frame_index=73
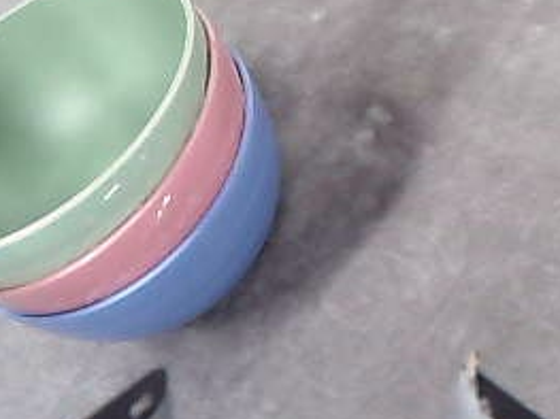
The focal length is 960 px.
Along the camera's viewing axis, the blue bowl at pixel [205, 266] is 36.5 centimetres out.
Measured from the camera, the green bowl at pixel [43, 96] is 44.8 centimetres away.
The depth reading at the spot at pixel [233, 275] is 38.4 centimetres.
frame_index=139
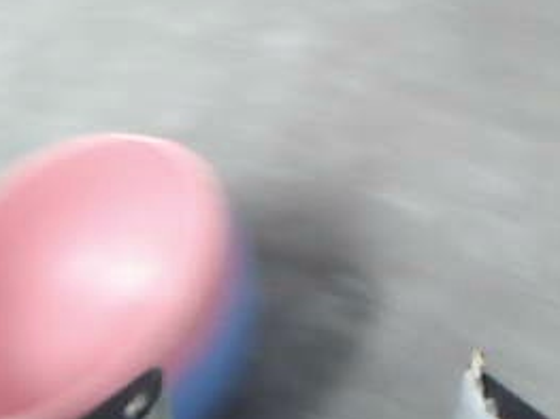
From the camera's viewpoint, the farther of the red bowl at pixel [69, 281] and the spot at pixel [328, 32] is the spot at pixel [328, 32].
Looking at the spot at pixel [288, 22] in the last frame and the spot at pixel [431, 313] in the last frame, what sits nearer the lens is the spot at pixel [431, 313] in the last frame.
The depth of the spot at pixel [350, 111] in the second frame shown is 54.1 centimetres.
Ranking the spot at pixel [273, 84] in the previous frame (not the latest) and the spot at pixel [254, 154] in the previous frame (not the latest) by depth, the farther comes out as the spot at pixel [273, 84] in the previous frame (not the latest).
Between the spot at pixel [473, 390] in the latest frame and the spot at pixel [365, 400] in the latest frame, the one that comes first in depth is the spot at pixel [473, 390] in the latest frame.
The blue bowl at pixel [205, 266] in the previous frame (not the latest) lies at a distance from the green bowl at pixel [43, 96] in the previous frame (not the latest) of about 13.7 centimetres.
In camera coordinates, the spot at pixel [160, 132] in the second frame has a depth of 58.8 centimetres.
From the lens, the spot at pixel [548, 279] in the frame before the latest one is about 35.5 centimetres away.
